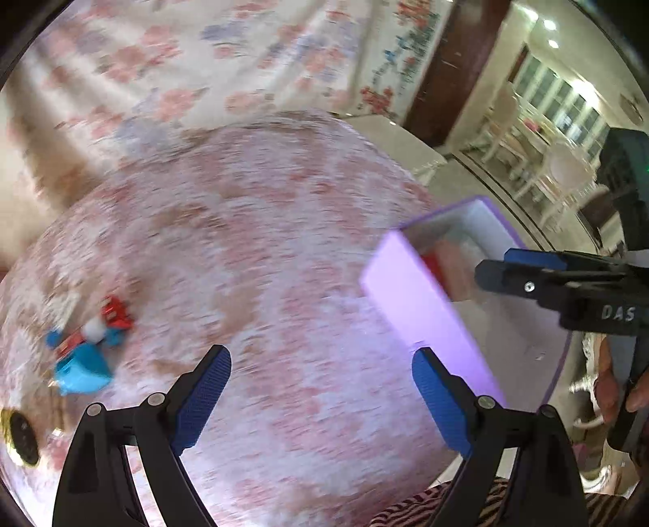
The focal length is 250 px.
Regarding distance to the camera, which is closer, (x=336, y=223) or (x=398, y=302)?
(x=398, y=302)

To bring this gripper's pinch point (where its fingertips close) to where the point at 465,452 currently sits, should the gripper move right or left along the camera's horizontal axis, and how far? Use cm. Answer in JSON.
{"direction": "right", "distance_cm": 4.5}

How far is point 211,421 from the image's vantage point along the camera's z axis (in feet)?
0.775

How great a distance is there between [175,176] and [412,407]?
0.555 metres

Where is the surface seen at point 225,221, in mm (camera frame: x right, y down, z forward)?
(-149, -92, 364)

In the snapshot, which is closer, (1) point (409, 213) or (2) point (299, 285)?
(2) point (299, 285)

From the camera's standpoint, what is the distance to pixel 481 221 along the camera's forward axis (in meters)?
0.366

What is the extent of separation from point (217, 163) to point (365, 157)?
318mm

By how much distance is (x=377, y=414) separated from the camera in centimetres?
27.1

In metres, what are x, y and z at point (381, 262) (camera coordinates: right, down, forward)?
(0.072, -0.021, 0.289)

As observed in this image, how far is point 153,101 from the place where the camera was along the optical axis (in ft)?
1.440

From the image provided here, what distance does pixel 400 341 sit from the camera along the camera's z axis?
1.052 feet

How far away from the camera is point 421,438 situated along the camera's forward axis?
26.2 cm

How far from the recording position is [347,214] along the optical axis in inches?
16.12

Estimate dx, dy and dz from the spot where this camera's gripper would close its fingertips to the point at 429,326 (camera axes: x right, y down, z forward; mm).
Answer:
(120, 16, 122)

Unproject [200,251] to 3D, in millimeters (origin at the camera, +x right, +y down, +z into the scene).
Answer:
(-176, -42, 334)

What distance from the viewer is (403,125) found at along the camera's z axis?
141.2cm

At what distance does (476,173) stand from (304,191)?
243.8 cm

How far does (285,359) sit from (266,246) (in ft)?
0.533

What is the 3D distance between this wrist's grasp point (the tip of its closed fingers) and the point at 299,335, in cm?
17.9

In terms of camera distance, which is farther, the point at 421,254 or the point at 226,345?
the point at 421,254

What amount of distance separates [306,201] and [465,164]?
2.412 m

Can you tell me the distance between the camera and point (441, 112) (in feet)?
5.122

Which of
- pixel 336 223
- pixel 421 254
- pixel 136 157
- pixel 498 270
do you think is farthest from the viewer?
pixel 136 157

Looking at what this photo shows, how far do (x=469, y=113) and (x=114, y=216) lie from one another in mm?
2918

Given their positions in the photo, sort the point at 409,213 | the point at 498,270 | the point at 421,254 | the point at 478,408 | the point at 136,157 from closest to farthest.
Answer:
the point at 478,408
the point at 498,270
the point at 421,254
the point at 409,213
the point at 136,157

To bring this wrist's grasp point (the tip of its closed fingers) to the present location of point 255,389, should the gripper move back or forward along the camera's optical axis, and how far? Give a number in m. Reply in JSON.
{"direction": "forward", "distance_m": 0.134}
